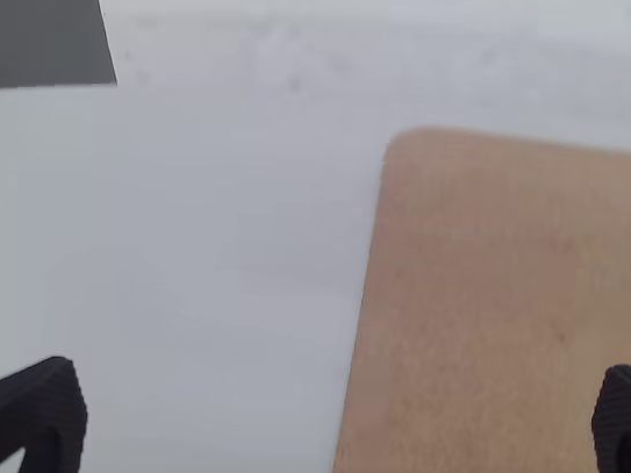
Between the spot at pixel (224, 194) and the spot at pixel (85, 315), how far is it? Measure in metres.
approximately 0.138 metres
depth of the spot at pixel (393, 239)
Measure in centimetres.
approximately 42.3 centimetres
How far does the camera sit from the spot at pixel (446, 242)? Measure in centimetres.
approximately 41.8 centimetres
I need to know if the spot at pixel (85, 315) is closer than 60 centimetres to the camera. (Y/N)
Y
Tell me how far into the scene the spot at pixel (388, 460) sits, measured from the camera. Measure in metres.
approximately 0.310 metres
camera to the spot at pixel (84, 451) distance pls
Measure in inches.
approximately 12.6 inches
